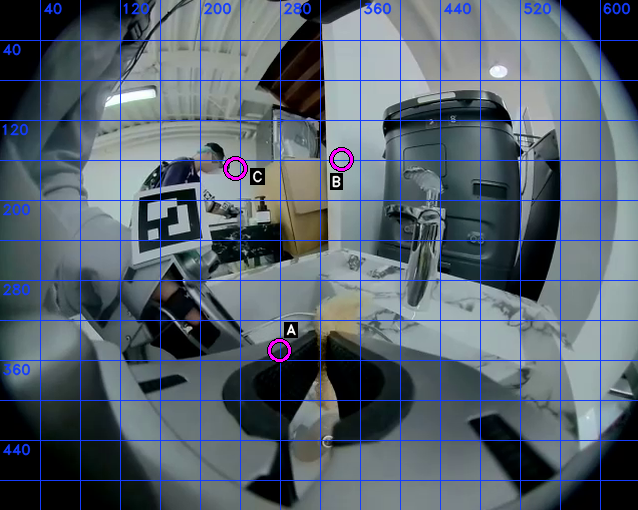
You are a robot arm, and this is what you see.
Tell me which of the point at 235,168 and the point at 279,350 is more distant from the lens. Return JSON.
{"estimate": "point at 235,168"}
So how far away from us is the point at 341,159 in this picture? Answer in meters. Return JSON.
{"estimate_m": 0.633}
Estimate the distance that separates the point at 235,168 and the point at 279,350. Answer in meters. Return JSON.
{"estimate_m": 3.858}
